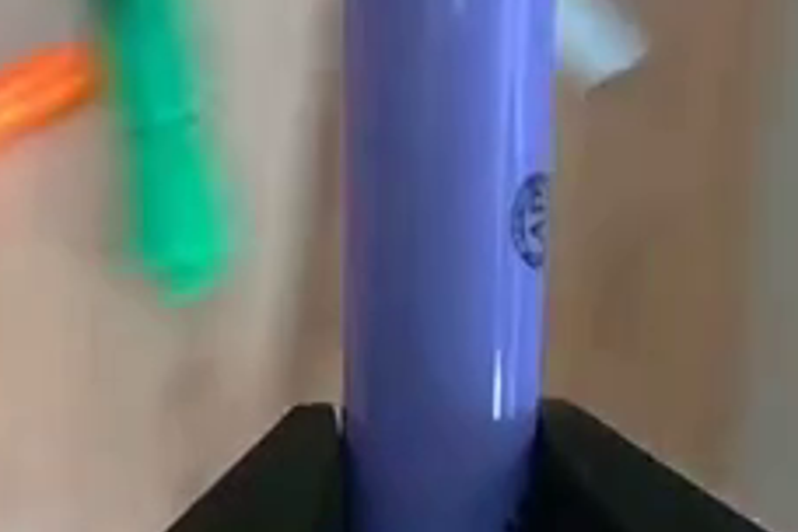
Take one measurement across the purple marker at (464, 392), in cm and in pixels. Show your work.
Actual size ≈ 1.6 cm
Edge pixels: (345, 391), (541, 393)
Size in the image = √((541 − 345)² + (393 − 391)²) = 196 px
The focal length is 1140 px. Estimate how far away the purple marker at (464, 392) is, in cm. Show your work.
Depth = focal length × actual size / size in the image = 1140 × 1.6 / 196 = 9.3 cm
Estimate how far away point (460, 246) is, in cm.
9.0
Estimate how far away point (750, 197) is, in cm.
21.8
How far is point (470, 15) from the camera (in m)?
0.089
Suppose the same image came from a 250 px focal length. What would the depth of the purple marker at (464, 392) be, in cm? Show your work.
Depth = focal length × actual size / size in the image = 250 × 1.6 / 196 = 2.0 cm
